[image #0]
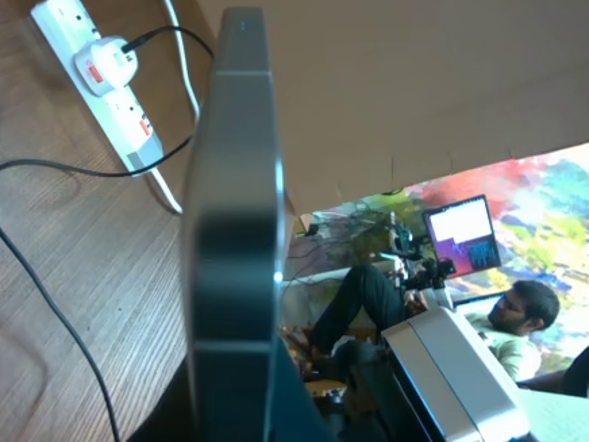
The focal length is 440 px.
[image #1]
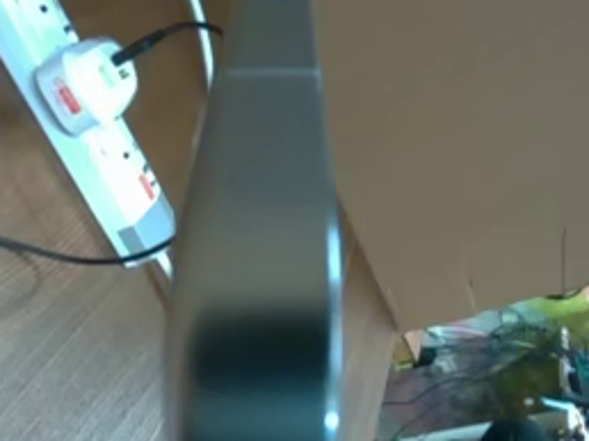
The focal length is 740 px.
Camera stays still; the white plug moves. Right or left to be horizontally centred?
Right.
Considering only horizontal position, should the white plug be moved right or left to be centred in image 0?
Right.
